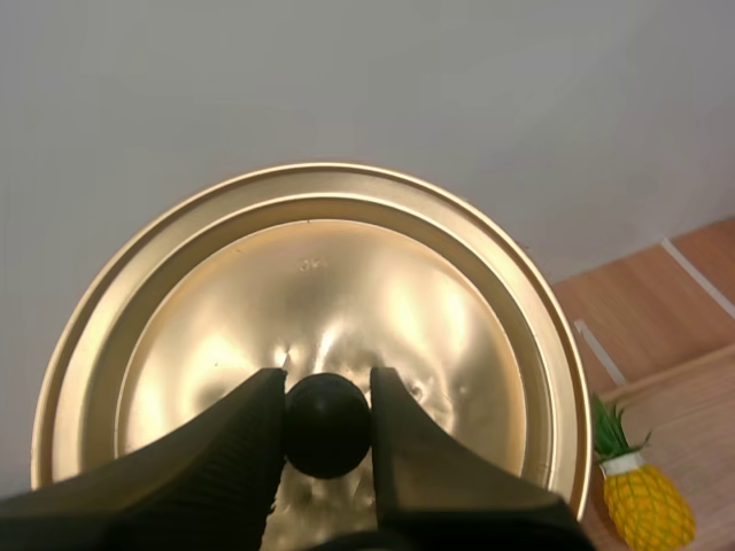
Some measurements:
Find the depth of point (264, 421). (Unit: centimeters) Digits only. 10.3
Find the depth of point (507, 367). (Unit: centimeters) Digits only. 15.2
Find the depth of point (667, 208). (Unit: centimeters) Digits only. 51.6
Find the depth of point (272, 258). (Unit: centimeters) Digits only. 15.6
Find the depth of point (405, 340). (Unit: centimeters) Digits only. 15.2
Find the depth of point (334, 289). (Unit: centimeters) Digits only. 15.5
